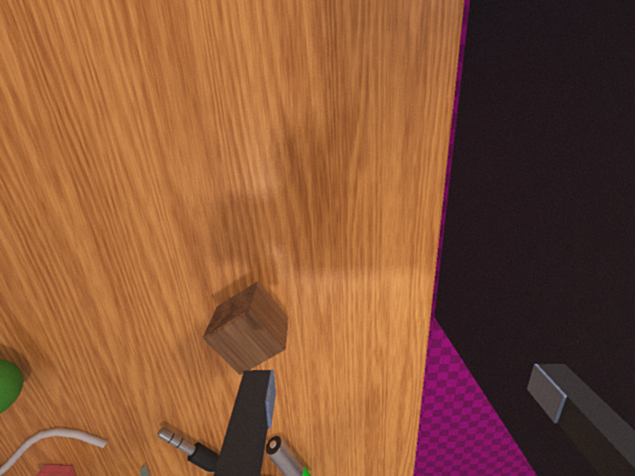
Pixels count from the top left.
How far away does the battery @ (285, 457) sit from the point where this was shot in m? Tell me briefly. I'd say 0.220 m.
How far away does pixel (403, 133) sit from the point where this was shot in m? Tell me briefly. I'd say 0.152 m.
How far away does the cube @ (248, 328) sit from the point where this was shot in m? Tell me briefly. I'd say 0.155 m.
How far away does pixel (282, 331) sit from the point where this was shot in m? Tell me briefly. I'd say 0.170 m.
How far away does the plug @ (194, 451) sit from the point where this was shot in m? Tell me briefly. I'd say 0.221 m.
